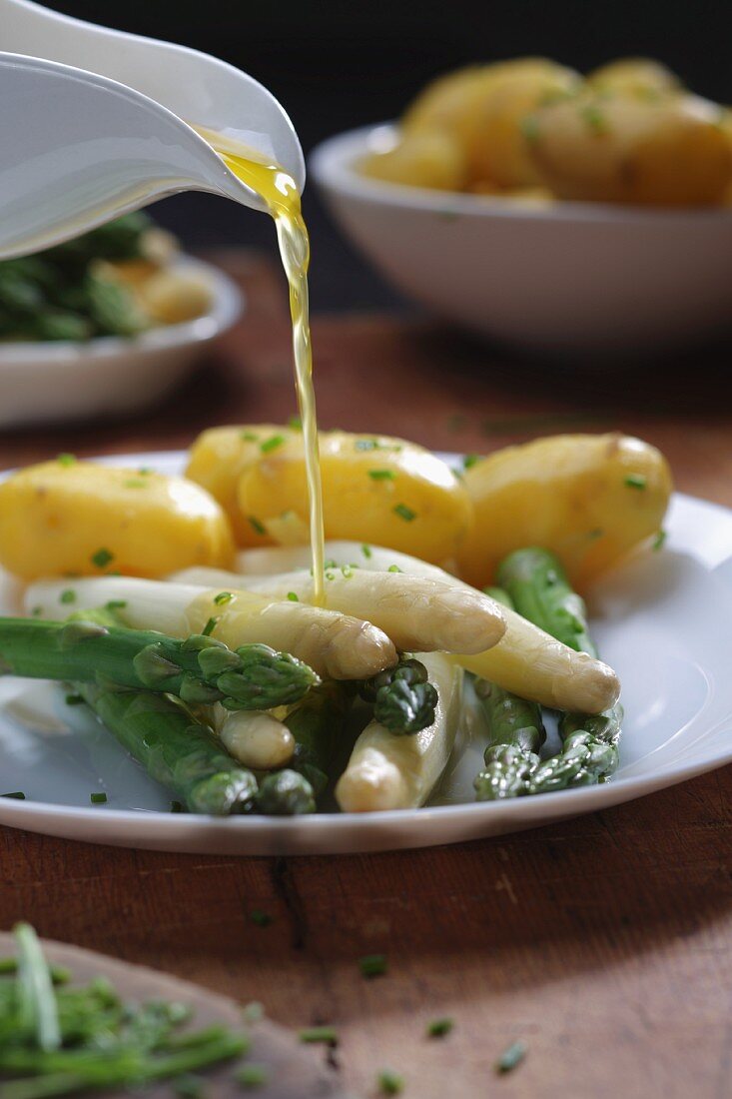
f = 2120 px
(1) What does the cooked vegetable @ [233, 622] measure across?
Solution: 1.5 centimeters.
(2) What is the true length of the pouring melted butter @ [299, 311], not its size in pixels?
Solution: 13.1 centimeters.
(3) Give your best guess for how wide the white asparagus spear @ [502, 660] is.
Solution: 1.9 centimeters.
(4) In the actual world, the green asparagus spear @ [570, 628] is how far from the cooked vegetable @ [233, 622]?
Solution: 10.6 centimeters.
